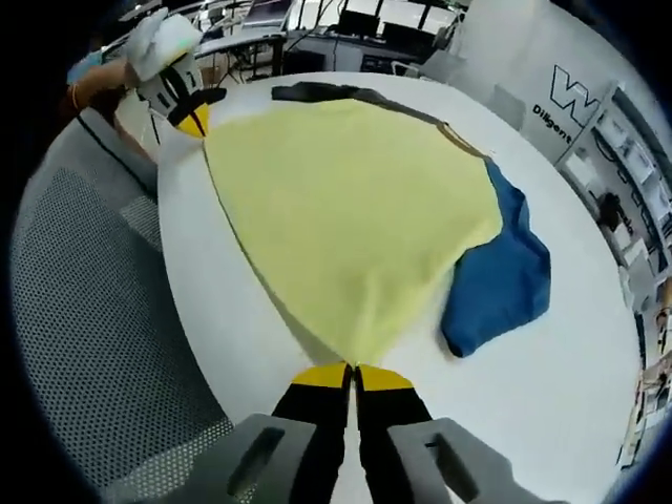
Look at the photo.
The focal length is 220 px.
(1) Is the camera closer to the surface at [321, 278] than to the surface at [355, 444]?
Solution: no
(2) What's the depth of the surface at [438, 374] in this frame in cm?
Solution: 16 cm
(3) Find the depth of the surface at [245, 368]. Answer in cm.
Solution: 14 cm
